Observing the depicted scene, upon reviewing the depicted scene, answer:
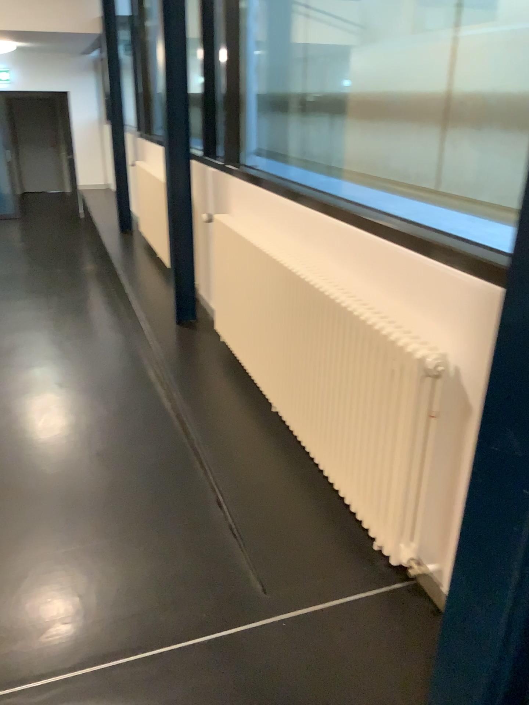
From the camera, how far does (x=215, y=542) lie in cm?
214

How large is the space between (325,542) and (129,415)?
4.87ft

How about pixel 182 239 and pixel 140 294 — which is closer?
pixel 182 239

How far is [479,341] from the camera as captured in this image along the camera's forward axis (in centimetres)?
156

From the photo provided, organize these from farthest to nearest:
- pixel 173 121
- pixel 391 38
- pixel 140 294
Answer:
pixel 140 294 > pixel 173 121 > pixel 391 38

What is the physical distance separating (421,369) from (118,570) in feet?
4.06

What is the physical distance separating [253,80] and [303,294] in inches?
79.9

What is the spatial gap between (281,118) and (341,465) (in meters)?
2.03

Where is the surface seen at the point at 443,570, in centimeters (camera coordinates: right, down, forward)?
(58, 72, 187)

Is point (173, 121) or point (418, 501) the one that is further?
point (173, 121)

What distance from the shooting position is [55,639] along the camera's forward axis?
173 cm

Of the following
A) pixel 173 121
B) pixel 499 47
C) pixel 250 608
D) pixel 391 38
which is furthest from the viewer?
pixel 173 121

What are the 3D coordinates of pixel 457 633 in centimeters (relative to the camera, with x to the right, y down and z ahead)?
(42, 63, 127)

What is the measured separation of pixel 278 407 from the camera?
2.79 m

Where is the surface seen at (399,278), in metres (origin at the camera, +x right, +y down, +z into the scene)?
(0.44, -0.21, 1.88)

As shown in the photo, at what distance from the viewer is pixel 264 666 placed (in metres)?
1.67

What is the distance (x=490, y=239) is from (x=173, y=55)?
2.72 meters

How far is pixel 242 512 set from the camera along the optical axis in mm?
2291

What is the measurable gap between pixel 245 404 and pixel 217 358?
60 cm

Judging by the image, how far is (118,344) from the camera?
4.28 meters

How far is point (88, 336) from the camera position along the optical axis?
4477 millimetres

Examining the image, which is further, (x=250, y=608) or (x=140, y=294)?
(x=140, y=294)

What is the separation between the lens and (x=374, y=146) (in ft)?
7.73
